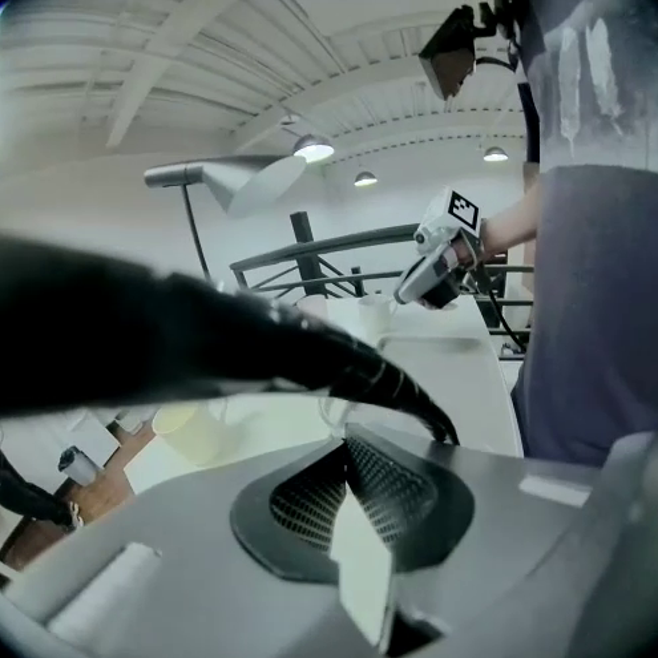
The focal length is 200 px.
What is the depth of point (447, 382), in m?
0.298
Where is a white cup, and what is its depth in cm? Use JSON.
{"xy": [378, 310], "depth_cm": 45.5}
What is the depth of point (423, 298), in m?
0.297
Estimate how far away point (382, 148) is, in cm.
331.7
